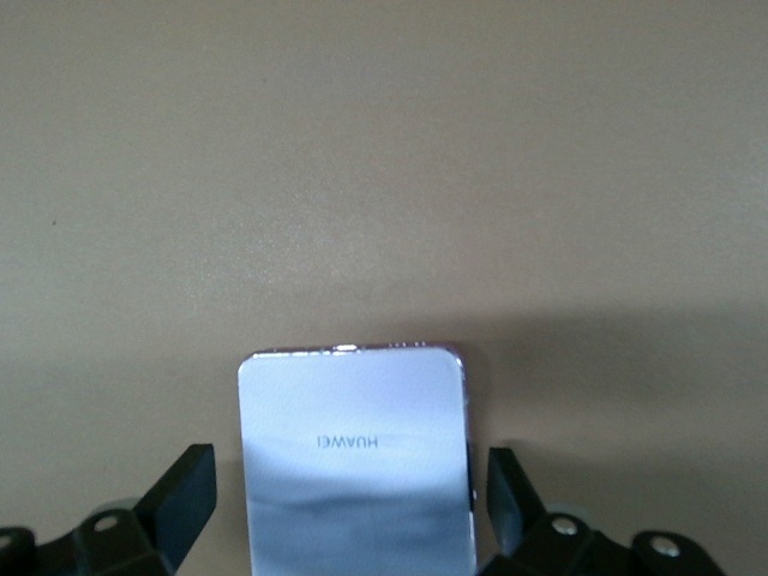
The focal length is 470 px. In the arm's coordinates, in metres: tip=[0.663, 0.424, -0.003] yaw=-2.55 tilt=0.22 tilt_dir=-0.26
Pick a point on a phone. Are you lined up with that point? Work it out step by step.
Phone: pixel (355, 455)
Where the gripper would land: (356, 458)
Gap right in the image ≈ 0.004 m
Gap up in the image ≈ 0.007 m
Image right, in the arm's axes = (cos(yaw), sin(yaw)) = (cos(-2.55), sin(-2.55)) = (-0.830, -0.558)
Image up, in the arm's axes = (-sin(yaw), cos(yaw)) = (0.558, -0.830)
Move = gap right × image right + gap up × image up = 0.004 × (-0.830, -0.558) + 0.007 × (0.558, -0.830) = (0.001, -0.008) m
Target = tip + move = (0.663, 0.424) + (0.001, -0.008) = (0.664, 0.416) m
Distance to move = √(0.001² + (-0.008)²) = 0.008 m
Lined up (within 0.02 m)? 0.008 < 0.02, so yes
